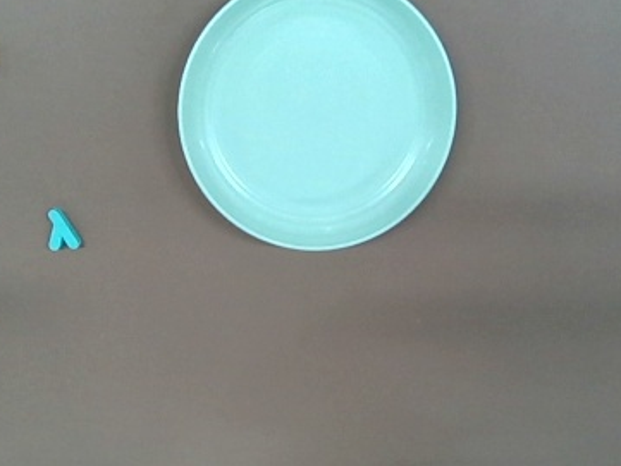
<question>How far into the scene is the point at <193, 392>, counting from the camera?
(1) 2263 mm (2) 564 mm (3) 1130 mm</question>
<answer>(2) 564 mm</answer>
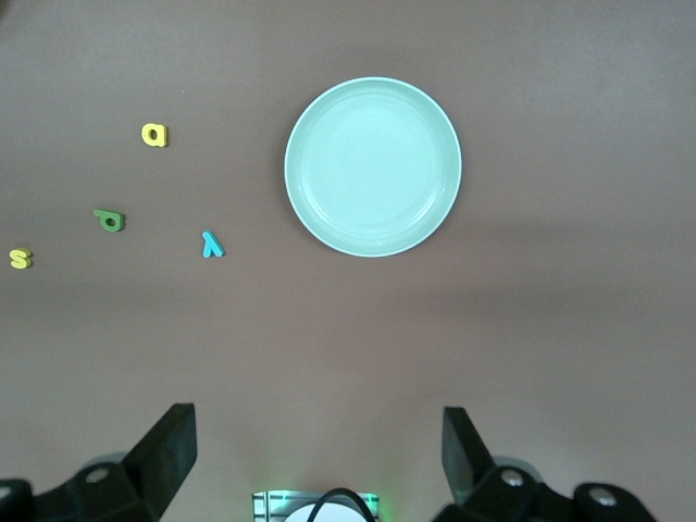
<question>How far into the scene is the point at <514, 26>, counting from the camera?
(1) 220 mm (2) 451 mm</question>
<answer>(2) 451 mm</answer>
